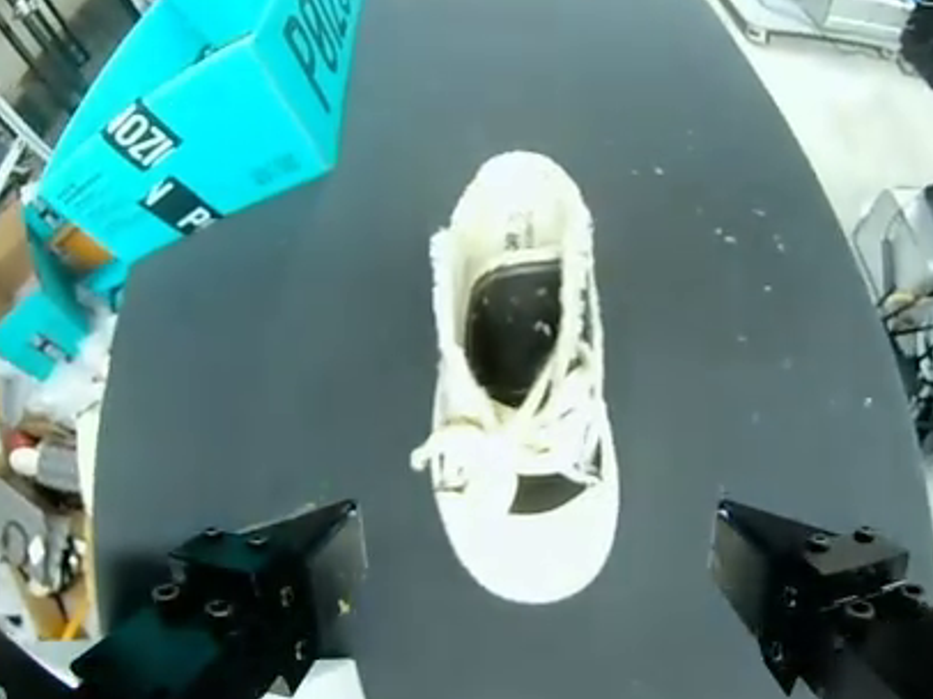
Prompt: Seen from the camera, does reaching the shoe from its right put the hand between the shoebox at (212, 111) and the shoe?
Response: no

Prompt: If a wiper moved leftward across the whole photo, which would it pass later, the shoe or the shoebox?
Response: the shoebox

Prompt: With y growing downward, would a filter keeping objects whose y is greater than the y of the shoebox keep the shoe?
Response: yes

